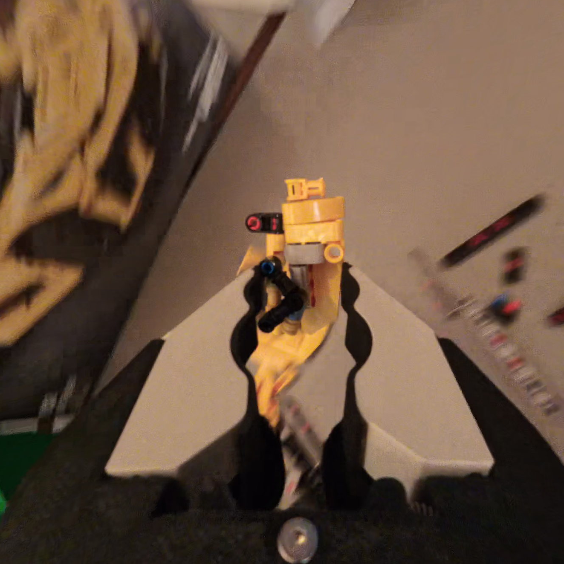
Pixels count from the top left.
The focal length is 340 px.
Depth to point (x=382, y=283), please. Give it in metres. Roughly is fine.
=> 0.26 m
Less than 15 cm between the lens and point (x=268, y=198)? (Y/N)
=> N
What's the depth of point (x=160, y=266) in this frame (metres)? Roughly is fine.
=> 0.36 m
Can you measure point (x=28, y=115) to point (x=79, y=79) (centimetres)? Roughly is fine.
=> 4 cm
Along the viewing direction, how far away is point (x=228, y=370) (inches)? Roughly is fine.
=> 3 in
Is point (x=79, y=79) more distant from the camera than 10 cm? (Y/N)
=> Y
